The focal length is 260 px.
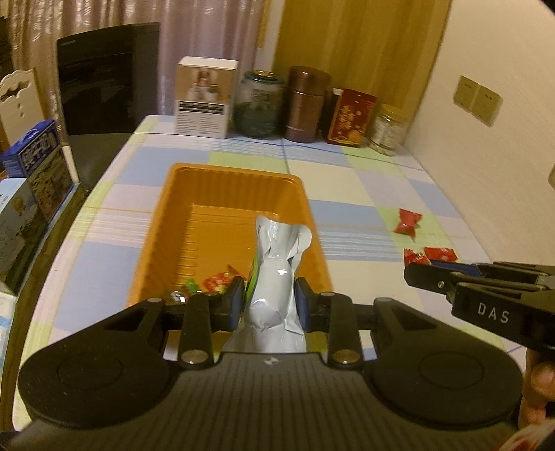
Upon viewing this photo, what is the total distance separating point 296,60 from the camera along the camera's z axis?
0.62 m

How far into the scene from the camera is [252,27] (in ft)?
3.78

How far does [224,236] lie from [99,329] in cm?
33.3

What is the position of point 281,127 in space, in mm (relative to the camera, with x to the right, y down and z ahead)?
(32, -254, 690)

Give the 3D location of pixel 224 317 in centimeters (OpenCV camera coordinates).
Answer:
(-1.8, 3.8, 9.5)

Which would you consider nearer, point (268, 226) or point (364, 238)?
point (268, 226)

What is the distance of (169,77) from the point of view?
1.32m

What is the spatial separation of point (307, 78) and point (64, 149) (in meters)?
0.86

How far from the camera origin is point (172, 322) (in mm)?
90

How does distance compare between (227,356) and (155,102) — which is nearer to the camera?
(227,356)

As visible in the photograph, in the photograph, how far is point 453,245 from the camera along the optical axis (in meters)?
0.47

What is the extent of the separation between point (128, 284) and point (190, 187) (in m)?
0.19

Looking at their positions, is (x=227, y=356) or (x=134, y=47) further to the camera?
(x=134, y=47)

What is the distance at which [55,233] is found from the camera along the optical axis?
657 millimetres

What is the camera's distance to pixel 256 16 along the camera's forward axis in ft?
3.62

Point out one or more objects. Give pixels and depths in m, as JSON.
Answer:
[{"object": "orange tray", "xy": [222, 211], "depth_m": 0.433}, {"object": "silver snack pouch", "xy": [277, 277], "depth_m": 0.145}]

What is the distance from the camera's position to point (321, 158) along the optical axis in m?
0.64

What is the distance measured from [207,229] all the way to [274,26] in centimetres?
59.7
